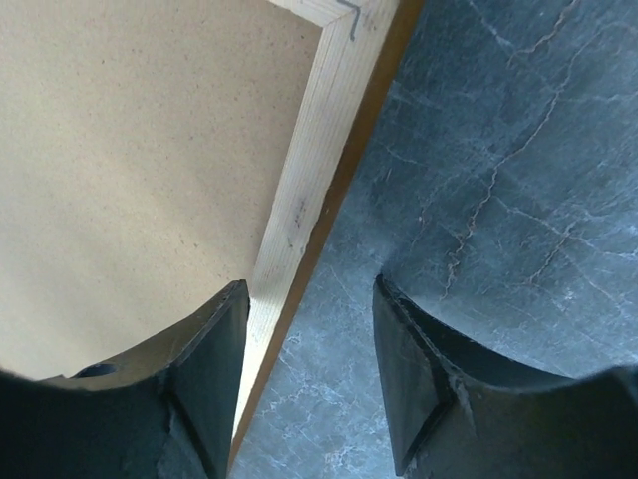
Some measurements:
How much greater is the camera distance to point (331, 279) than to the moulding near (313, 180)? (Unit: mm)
30
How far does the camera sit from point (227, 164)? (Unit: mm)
145
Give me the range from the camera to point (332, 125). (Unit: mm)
120
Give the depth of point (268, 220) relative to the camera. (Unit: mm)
150
